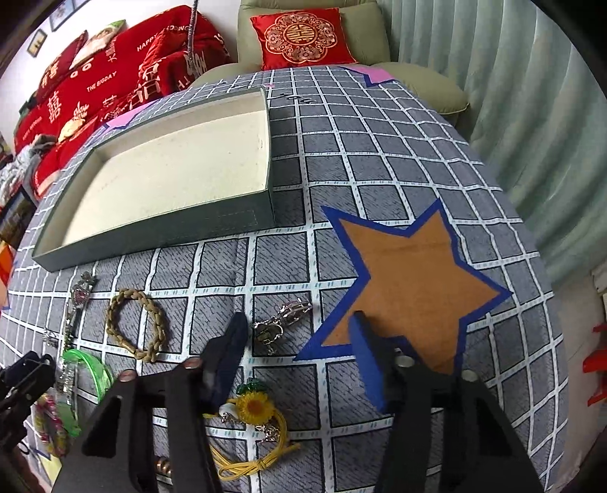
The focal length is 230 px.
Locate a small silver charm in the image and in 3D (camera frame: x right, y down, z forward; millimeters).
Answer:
(283, 322), at (-8, 35, 127)

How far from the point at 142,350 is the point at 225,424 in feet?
0.240

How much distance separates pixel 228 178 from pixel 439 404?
0.692ft

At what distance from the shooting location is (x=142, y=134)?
0.810ft

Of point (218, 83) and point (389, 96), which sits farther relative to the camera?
point (218, 83)

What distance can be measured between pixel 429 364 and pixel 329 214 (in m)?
0.120

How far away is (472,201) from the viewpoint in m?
0.170

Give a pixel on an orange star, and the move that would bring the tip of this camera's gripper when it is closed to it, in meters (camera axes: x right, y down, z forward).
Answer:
(410, 288), offset (0.070, -0.018, 0.004)

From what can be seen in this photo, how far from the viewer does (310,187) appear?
0.180 meters

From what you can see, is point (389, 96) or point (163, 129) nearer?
point (163, 129)

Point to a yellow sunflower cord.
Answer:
[255,407]

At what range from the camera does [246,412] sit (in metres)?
0.095

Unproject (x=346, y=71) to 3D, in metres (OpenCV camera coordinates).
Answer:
(0.107, -0.403, 0.371)

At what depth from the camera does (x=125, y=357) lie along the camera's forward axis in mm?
118

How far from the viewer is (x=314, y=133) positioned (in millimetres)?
223

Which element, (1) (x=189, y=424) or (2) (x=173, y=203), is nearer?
(1) (x=189, y=424)

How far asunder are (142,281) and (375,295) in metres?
0.162

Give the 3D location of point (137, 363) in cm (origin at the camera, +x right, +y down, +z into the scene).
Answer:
(-10.5, 6.8, 11.6)

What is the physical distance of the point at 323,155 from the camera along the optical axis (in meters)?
0.201

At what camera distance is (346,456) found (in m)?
0.088
